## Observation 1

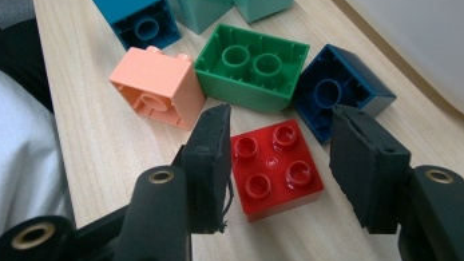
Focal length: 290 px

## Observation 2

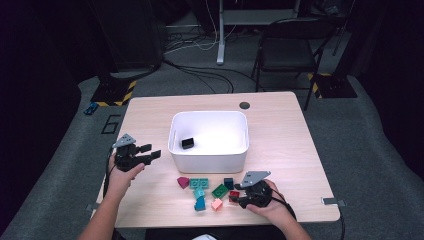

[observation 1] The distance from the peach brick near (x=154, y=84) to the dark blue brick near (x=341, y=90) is 79 millimeters.
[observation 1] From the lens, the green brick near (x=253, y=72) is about 137 millimeters away.
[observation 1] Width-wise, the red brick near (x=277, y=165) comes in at 30 millimeters.
